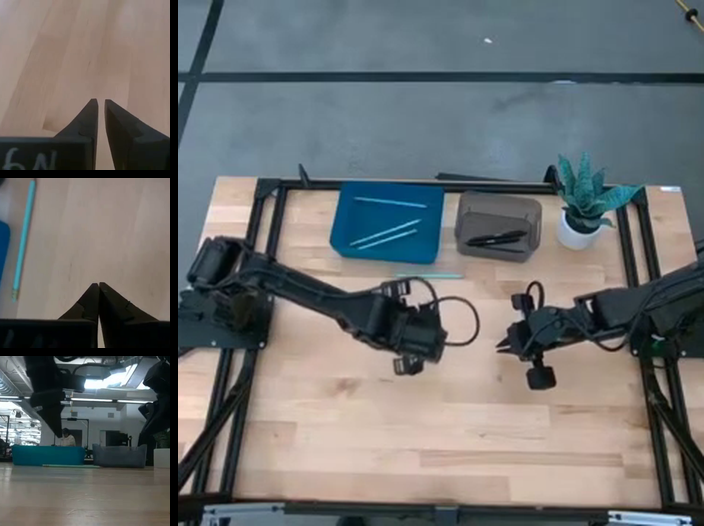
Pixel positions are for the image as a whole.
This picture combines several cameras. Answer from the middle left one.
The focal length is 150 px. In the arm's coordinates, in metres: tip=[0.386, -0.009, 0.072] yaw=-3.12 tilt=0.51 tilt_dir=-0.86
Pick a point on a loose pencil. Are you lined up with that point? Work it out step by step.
Loose pencil: pixel (23, 237)
Where the gripper would land: (114, 282)
Offset right in the picture ~ -0.133 m
Offset up in the picture ~ 0.064 m
Picture right, in the arm's axes = (cos(yaw), sin(yaw)) = (cos(-3.12), sin(-3.12)) = (-1.000, -0.022)
Picture up, in the arm's axes = (-sin(yaw), cos(yaw)) = (0.022, -1.000)
Move = offset right * picture right + offset up * picture up = -0.133 * (-1.000, -0.022) + 0.064 * (0.022, -1.000) = (0.134, -0.061) m
Target = tip + move = (0.386, -0.009) + (0.134, -0.061) = (0.520, -0.070) m
Distance to move = sqrt(0.134**2 + (-0.061)**2) = 0.147 m
Lined up (within 0.02 m)? 0.147 >= 0.02, so no
